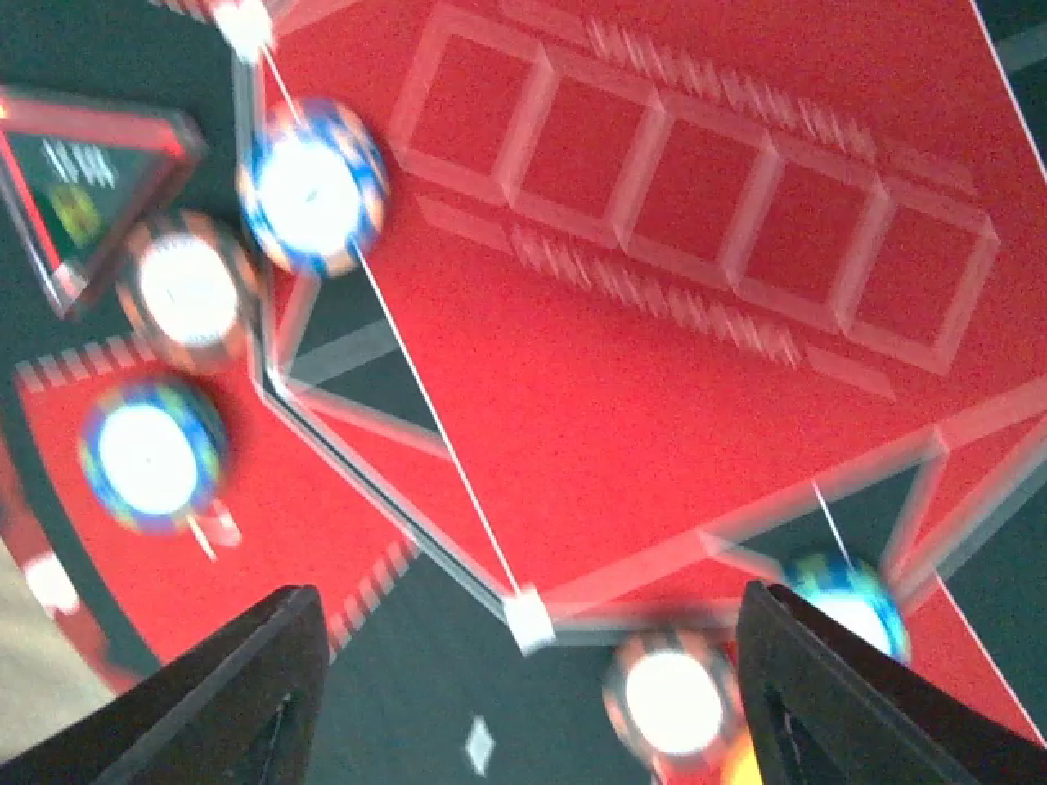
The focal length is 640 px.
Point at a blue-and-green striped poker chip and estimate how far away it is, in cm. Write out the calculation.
Location: (175, 399)
Edges: (79, 457), (223, 457)
Size in pixels = 223 - 79 = 144 px
True size ≈ 4.2 cm
Depth = focal length · true size / size in pixels = 640 · 4.2 / 144 = 18.7 cm
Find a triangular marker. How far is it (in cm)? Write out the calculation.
Location: (85, 164)
Edges: (72, 312), (104, 102)
Size in pixels = √((104 - 72)² + (312 - 102)²) = 212 px
True size ≈ 6.6 cm
Depth = focal length · true size / size in pixels = 640 · 6.6 / 212 = 19.9 cm
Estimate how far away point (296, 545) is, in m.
0.20
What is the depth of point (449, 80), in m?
0.20
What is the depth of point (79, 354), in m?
0.20
